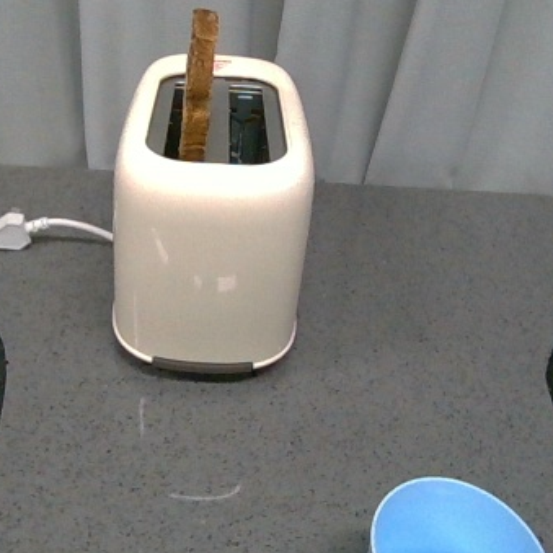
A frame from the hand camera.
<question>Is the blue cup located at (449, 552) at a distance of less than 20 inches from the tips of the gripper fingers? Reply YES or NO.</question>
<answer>YES.</answer>
